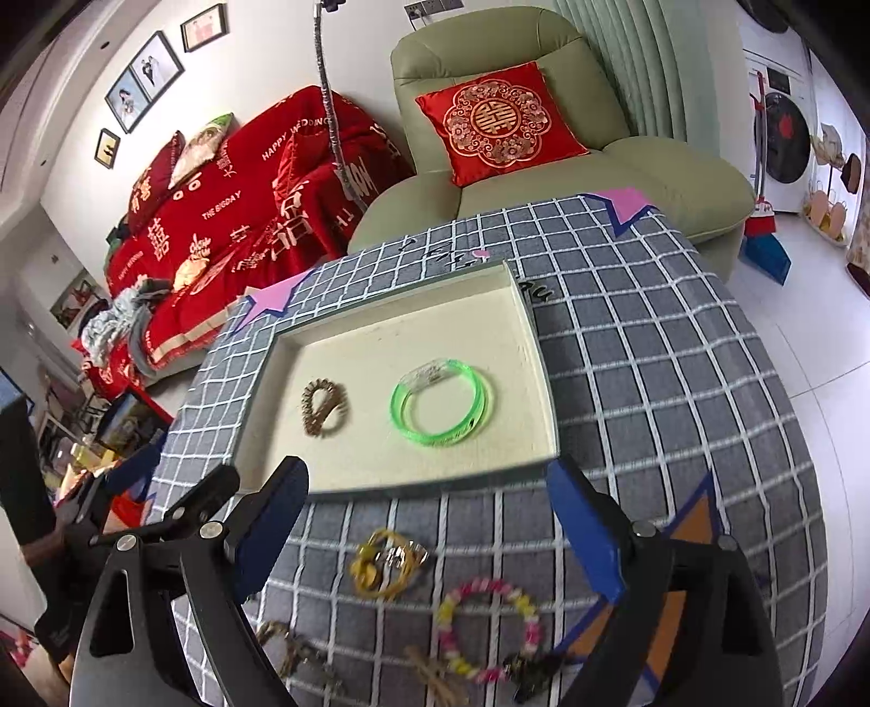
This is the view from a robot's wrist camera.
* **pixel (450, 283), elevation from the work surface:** 23mm
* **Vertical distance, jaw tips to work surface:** 105mm
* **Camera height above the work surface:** 221mm
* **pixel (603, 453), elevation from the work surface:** 0mm
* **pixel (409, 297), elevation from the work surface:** 20mm
